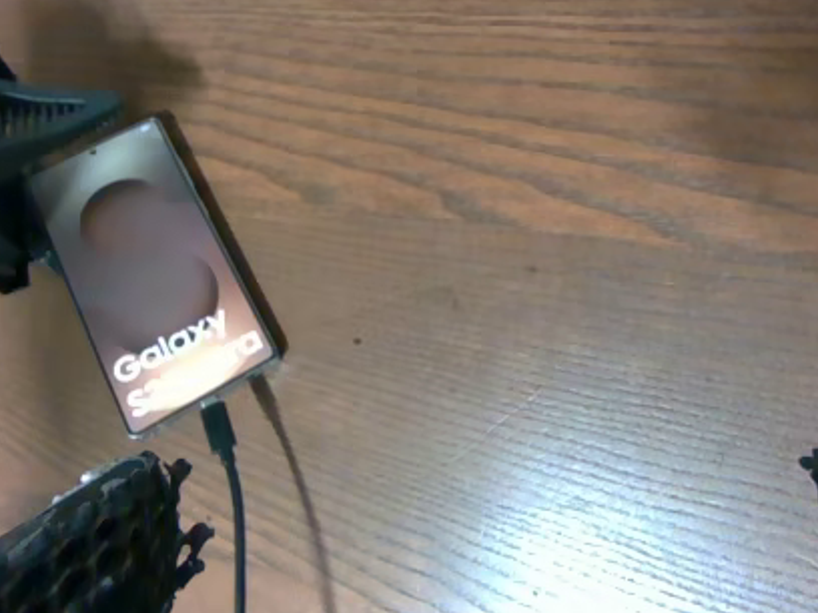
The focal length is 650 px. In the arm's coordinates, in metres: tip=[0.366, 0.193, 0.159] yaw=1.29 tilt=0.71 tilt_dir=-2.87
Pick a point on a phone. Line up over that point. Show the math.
Phone: pixel (175, 315)
Going straight down, the gripper lands at: (661, 415)
Gap right in the picture ≈ -0.238 m
Gap up in the picture ≈ 0.042 m
Picture right, in the arm's axes = (cos(yaw), sin(yaw)) = (cos(1.29), sin(1.29)) = (0.277, 0.961)
Picture up, in the arm's axes = (-sin(yaw), cos(yaw)) = (-0.961, 0.277)
Move = gap right × picture right + gap up × picture up = -0.238 × (0.277, 0.961) + 0.042 × (-0.961, 0.277) = (-0.106, -0.217) m
Goal = tip + move = (0.366, 0.193) + (-0.106, -0.217) = (0.260, -0.024) m
Distance to move = √((-0.106)² + (-0.217)²) = 0.242 m
Lined up before moving (within 0.02 m)? 0.242 ≥ 0.02, so no
